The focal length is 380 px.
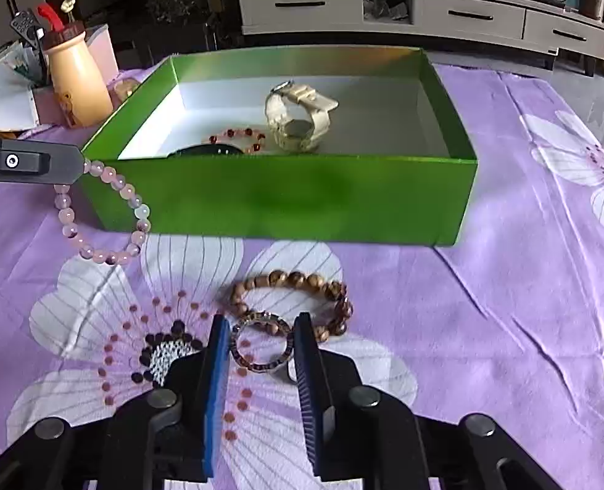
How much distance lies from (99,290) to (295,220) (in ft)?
0.494

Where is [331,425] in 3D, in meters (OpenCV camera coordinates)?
(0.007, 0.037, 0.071)

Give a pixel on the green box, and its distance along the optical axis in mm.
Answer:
(283, 198), 239 mm

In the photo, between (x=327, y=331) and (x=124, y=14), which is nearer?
(x=327, y=331)

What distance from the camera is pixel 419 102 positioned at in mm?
365

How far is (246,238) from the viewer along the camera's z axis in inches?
10.80

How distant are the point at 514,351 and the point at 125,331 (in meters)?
0.244

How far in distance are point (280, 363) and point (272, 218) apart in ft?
0.321

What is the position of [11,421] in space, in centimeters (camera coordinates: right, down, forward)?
(-18.3, 11.9, 17.2)

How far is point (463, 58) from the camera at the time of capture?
5.228ft

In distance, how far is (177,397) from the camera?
7.4cm

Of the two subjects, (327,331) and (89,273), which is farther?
(89,273)

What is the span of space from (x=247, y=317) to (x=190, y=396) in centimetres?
14.8

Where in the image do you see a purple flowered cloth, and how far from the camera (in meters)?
(517, 322), 0.212 meters

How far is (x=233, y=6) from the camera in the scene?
1636mm

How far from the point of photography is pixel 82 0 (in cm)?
217.8

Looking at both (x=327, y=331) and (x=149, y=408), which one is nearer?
(x=149, y=408)

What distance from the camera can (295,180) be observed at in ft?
0.745

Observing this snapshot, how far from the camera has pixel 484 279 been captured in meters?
0.237

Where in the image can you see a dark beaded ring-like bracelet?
(261, 343)
